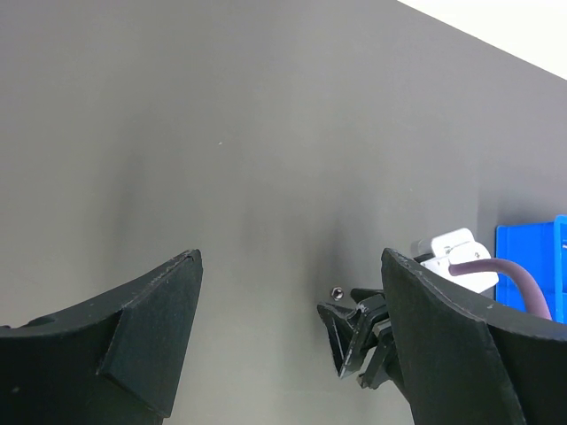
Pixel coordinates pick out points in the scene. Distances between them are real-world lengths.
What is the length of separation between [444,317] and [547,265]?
430 millimetres

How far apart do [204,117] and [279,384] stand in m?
0.290

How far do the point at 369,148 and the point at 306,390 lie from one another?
0.948 feet

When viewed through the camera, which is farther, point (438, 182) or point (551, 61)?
point (551, 61)

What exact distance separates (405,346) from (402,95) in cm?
41.7

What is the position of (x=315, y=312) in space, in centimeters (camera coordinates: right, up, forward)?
(3.0, -11.0, 37.9)

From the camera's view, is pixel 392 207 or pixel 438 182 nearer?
pixel 392 207

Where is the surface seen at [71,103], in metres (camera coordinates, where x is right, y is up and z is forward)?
(-0.205, 0.104, 0.323)

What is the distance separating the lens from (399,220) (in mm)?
433

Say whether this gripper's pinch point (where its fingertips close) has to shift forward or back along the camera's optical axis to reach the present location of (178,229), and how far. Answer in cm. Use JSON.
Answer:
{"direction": "forward", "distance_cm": 19.2}

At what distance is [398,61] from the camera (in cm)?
46.7

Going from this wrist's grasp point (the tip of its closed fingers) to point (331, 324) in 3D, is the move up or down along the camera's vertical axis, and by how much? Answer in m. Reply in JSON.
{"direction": "down", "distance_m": 0.091}

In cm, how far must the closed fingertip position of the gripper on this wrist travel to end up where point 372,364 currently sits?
18.0

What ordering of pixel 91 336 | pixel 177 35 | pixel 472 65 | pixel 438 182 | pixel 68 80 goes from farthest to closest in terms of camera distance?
pixel 472 65 → pixel 438 182 → pixel 177 35 → pixel 68 80 → pixel 91 336

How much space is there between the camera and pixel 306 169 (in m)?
0.398

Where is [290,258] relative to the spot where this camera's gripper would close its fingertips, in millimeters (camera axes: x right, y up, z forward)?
(1, -30, 228)

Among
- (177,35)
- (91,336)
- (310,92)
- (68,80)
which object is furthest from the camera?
(310,92)

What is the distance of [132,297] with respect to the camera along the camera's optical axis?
0.303 ft

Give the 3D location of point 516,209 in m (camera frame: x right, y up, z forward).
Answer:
(0.339, 0.006, 0.509)

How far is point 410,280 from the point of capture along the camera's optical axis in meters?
0.111

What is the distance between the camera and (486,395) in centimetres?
6.8

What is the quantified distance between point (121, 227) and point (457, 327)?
0.314m

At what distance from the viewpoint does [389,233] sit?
42.6 centimetres

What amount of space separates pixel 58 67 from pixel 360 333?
0.363m

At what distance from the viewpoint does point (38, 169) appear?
0.307m

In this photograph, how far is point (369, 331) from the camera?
265 millimetres

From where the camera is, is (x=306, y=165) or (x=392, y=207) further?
(x=392, y=207)
